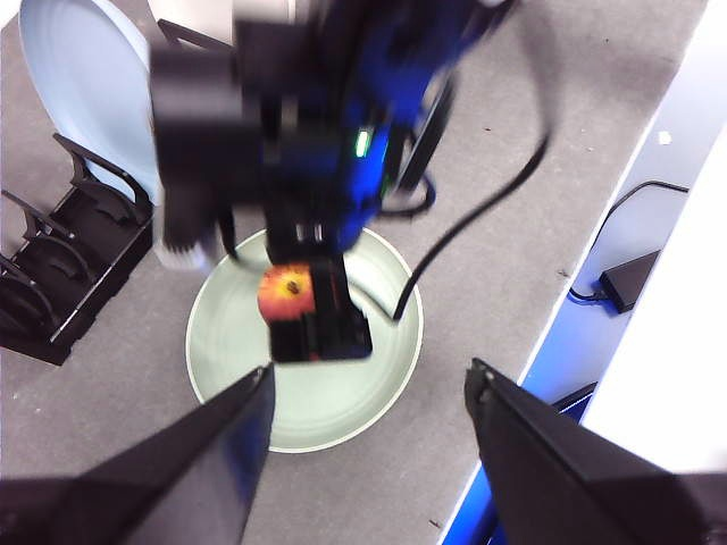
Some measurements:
Would a sideways shift to the camera's left take the gripper toward or away from the apple? Toward.
Seen from the wrist camera, if the arm fetches the apple and brings it back to the gripper's starting point, is the trip back a move to the left? No.
